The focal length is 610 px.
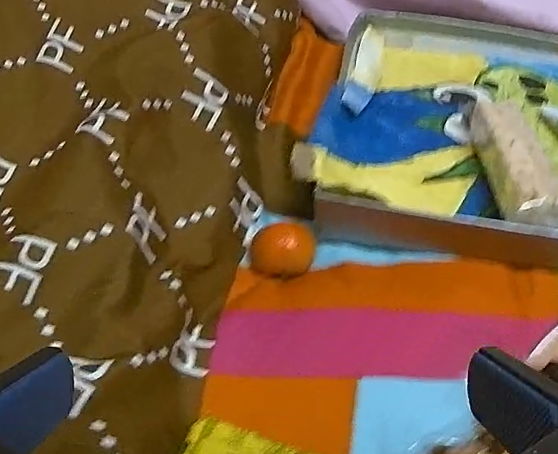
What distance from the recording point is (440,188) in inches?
15.51

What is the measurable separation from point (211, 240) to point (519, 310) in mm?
180

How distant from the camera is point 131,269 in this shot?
0.955 feet

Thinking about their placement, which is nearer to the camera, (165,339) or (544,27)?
(165,339)

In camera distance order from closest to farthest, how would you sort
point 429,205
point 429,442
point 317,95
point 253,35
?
point 429,442 → point 429,205 → point 253,35 → point 317,95

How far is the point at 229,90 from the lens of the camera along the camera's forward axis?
0.378 meters

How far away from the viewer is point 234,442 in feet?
0.839

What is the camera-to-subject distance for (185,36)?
0.370 meters

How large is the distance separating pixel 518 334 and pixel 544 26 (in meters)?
0.338

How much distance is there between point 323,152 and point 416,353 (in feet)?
0.430

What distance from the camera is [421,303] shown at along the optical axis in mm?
326

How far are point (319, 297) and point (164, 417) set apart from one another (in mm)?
111

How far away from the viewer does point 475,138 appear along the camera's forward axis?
0.403 metres

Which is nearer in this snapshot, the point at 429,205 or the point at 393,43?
the point at 429,205

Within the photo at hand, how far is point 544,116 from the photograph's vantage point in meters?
0.450

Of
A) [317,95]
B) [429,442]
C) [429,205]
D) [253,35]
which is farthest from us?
[317,95]

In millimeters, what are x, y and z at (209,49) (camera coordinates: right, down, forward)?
(-44, -113, 378)

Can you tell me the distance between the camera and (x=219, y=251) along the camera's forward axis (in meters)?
0.343

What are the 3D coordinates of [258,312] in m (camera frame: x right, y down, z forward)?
(-0.011, 0.045, 0.323)

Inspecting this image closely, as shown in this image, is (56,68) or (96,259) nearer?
(96,259)

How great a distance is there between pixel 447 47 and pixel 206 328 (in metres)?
0.344

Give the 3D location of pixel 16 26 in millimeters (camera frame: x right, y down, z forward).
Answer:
(-166, -126, 348)
